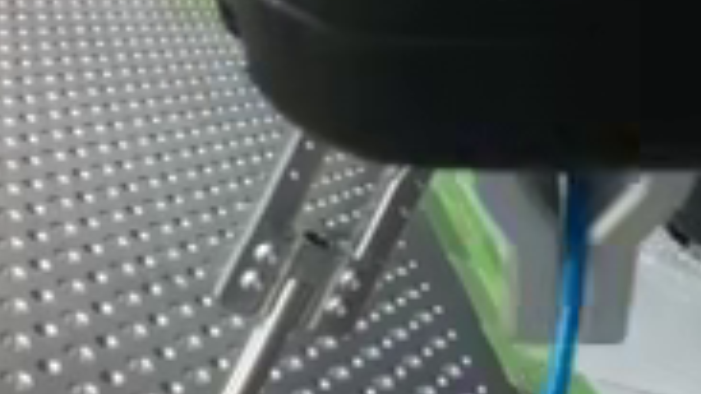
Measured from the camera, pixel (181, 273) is 466 mm away.
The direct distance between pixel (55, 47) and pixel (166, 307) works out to 227 mm.
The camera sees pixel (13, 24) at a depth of 619 mm.
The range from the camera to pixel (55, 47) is 615 mm.
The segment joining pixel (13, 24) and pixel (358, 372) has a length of 284 mm.
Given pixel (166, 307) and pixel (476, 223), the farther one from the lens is pixel (476, 223).
